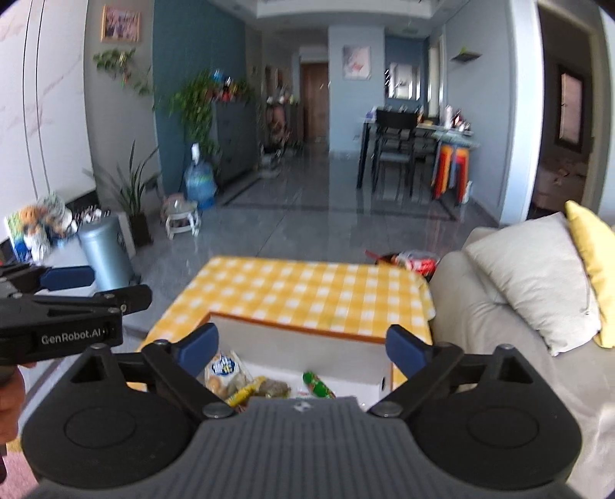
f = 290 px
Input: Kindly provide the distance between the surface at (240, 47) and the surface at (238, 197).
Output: About 2.34m.
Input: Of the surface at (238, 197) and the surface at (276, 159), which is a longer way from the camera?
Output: The surface at (276, 159).
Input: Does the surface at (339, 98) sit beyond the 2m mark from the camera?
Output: Yes.
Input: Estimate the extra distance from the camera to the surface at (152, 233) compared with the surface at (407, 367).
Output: About 1.86m.
